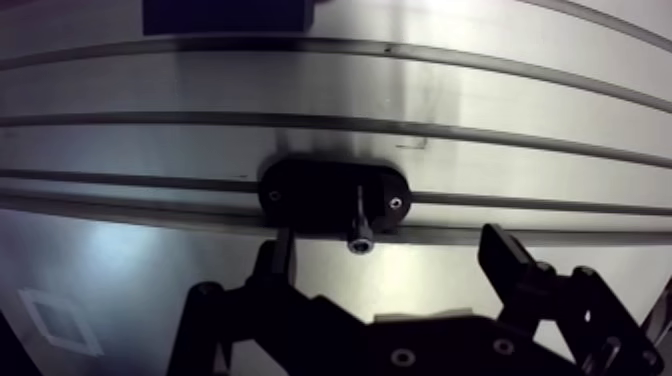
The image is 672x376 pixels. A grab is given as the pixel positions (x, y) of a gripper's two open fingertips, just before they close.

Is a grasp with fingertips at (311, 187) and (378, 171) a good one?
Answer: No

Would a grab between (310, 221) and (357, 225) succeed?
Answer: No

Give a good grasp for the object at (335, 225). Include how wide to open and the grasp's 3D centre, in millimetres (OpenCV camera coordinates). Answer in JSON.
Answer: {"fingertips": [[322, 236], [398, 204]], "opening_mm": 55, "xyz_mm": [25, 19, 248]}

